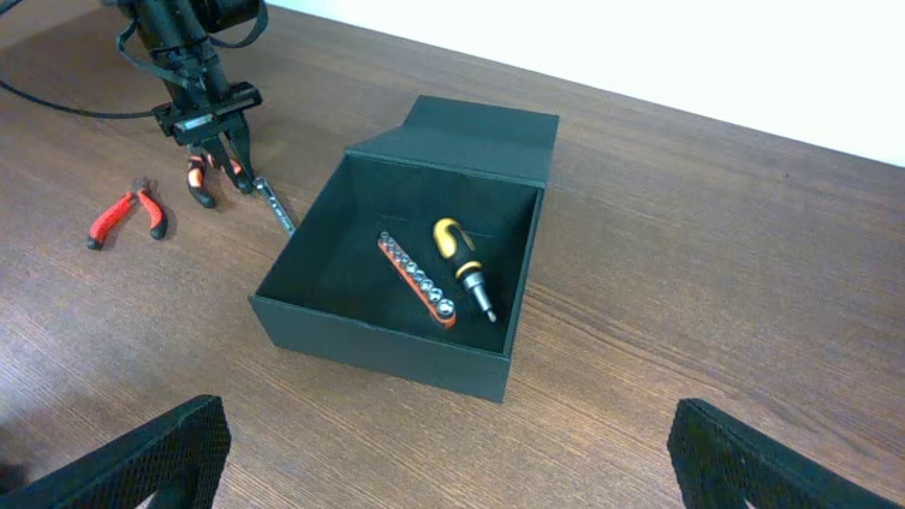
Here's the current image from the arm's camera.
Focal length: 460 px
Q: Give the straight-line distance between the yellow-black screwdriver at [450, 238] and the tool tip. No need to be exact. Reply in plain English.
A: 36cm in a straight line.
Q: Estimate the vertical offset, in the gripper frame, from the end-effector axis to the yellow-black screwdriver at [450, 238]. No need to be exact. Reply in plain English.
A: It's 10cm down in the gripper's frame.
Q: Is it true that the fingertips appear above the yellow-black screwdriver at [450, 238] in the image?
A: No.
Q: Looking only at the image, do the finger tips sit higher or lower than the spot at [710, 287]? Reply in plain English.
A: The finger tips are lower in the image.
